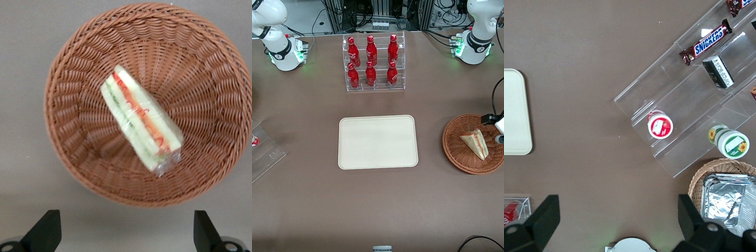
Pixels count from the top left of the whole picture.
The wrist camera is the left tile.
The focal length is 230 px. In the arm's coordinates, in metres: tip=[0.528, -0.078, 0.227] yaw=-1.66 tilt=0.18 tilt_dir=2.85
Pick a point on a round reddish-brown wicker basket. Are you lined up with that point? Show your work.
Round reddish-brown wicker basket: pixel (214, 67)
Where the gripper would land: (138, 153)
Offset right in the picture ≈ 0.104 m
Offset up in the picture ≈ 0.094 m
Picture right, in the arm's axes = (cos(yaw), sin(yaw)) = (cos(-1.66), sin(-1.66)) = (-0.089, -0.996)
Picture up, in the arm's axes = (-sin(yaw), cos(yaw)) = (0.996, -0.089)
Move = offset right * picture right + offset up * picture up = 0.104 * (-0.089, -0.996) + 0.094 * (0.996, -0.089) = (0.084, -0.112) m
Target = tip + move = (0.528, -0.078) + (0.084, -0.112) = (0.612, -0.190) m
Length of the move = sqrt(0.084^2 + (-0.112)^2) = 0.140 m
Lined up (within 0.02 m)? 0.140 >= 0.02, so no
